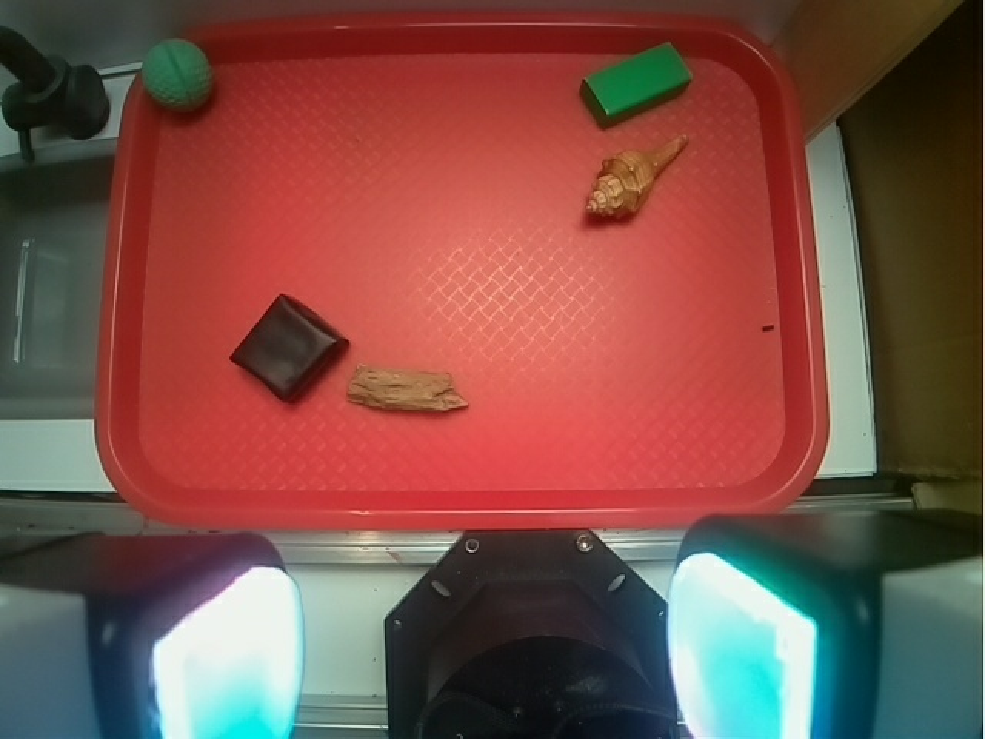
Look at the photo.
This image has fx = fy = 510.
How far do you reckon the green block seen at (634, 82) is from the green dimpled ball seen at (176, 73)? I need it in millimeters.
272
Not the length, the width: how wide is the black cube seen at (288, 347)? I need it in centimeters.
4.4
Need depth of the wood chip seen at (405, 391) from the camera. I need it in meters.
0.275
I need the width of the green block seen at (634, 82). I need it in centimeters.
3.3
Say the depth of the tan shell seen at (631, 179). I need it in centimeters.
27.6
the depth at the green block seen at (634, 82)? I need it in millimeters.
293
